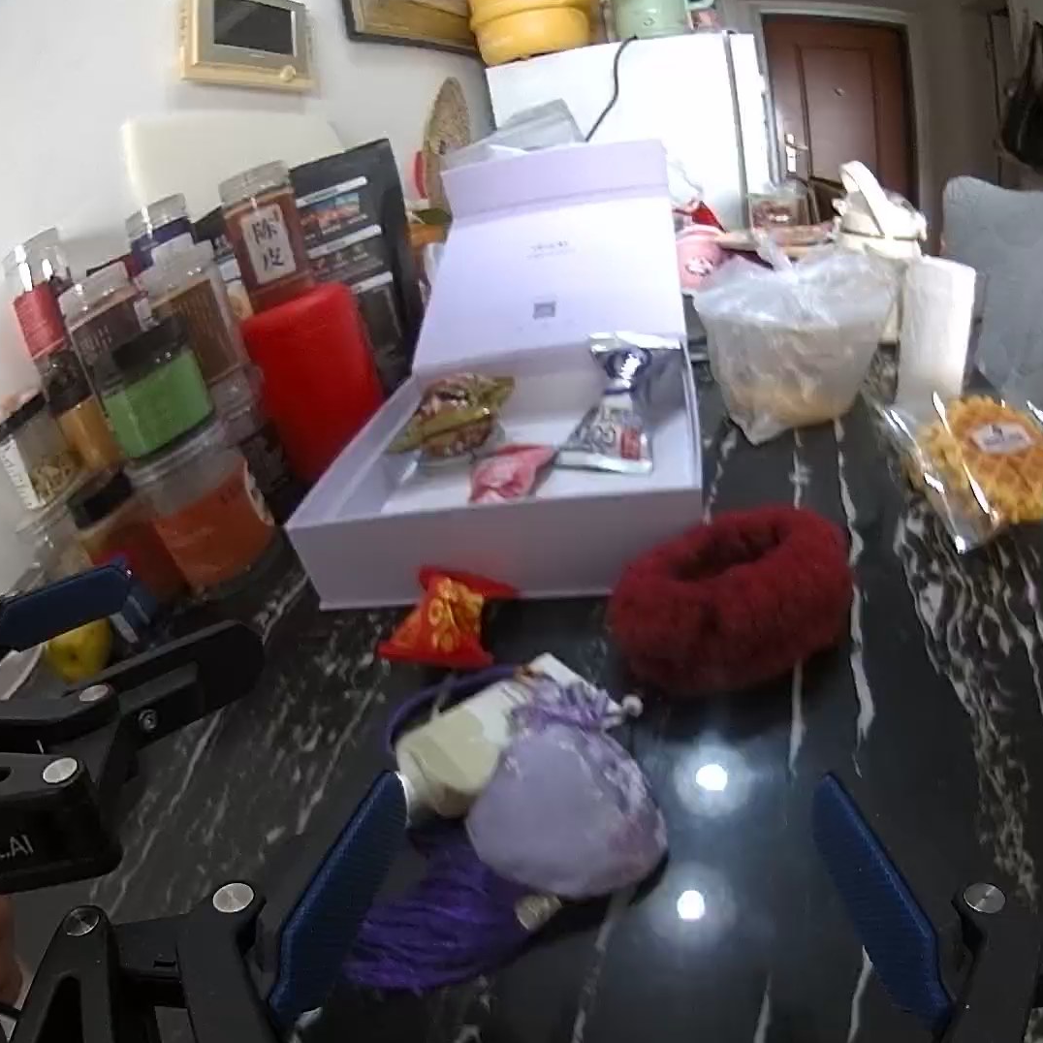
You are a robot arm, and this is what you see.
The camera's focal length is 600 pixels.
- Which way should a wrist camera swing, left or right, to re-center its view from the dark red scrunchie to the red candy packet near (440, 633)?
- left
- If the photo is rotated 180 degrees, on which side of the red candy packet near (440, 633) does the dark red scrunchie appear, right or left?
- left
